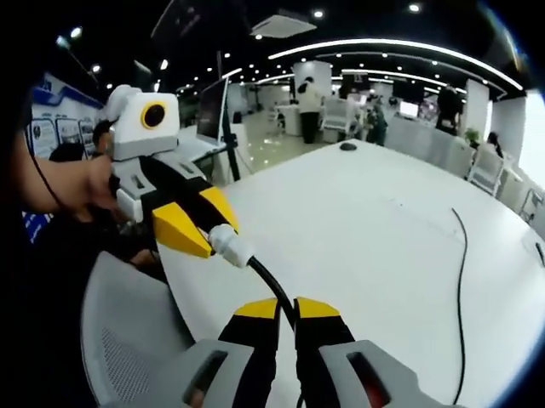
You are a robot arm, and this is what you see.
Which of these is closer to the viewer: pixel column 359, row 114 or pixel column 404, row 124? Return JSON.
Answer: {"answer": "pixel column 404, row 124"}
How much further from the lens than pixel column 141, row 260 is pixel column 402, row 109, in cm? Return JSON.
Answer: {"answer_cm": 178.1}
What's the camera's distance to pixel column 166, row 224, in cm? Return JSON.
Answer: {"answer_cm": 10.0}
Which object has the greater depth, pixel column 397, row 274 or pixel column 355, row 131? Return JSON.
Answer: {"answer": "pixel column 355, row 131"}
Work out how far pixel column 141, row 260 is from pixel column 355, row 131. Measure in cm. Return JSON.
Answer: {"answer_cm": 313.1}
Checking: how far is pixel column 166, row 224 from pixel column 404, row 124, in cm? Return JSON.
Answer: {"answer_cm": 119.8}
